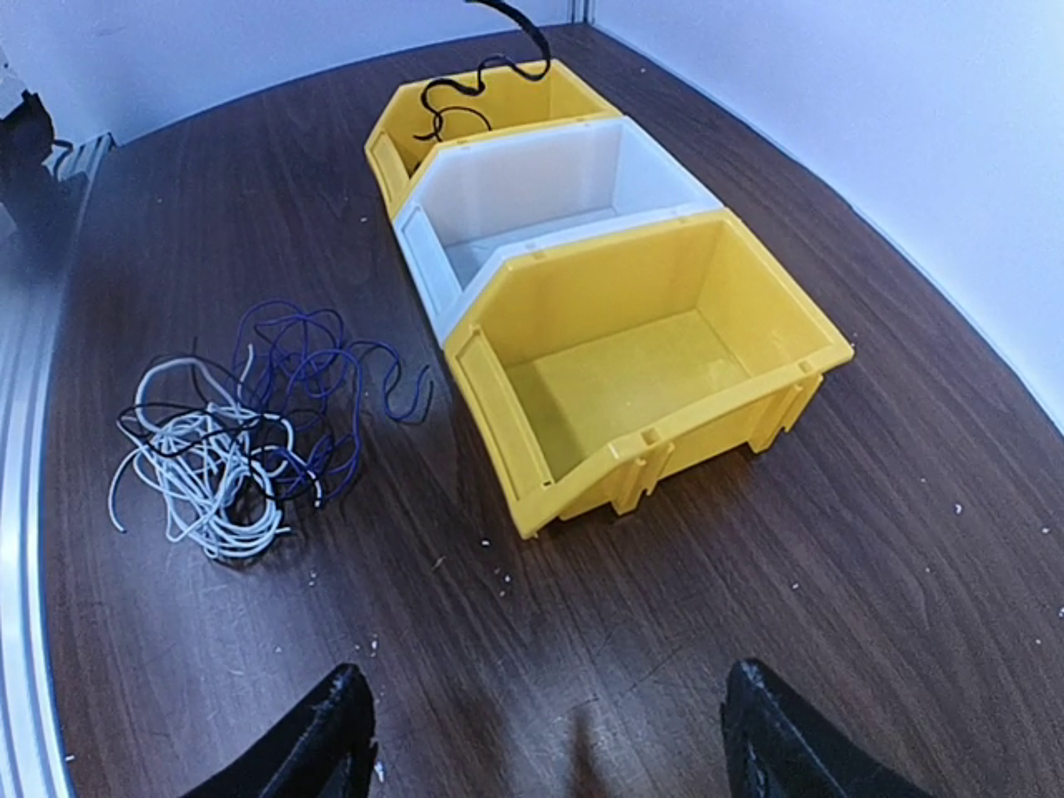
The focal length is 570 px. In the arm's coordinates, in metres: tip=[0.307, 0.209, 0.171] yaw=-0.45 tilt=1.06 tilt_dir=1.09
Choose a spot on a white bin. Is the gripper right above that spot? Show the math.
White bin: pixel (599, 163)
Where the gripper would land: (533, 735)
Offset right in the image ~ 0.048 m
Offset up in the image ~ 0.358 m
Image right, in the arm's axes = (cos(yaw), sin(yaw)) = (cos(-0.45), sin(-0.45)) = (0.900, -0.435)
Image up, in the arm's axes = (-sin(yaw), cos(yaw)) = (0.435, 0.900)
Move = offset right * image right + offset up * image up = 0.048 * (0.900, -0.435) + 0.358 * (0.435, 0.900) = (0.199, 0.301) m
Goal = tip + move = (0.307, 0.209) + (0.199, 0.301) = (0.506, 0.510) m
Length of the move = sqrt(0.199**2 + 0.301**2) = 0.361 m
Lined up (within 0.02 m)? 0.361 >= 0.02, so no
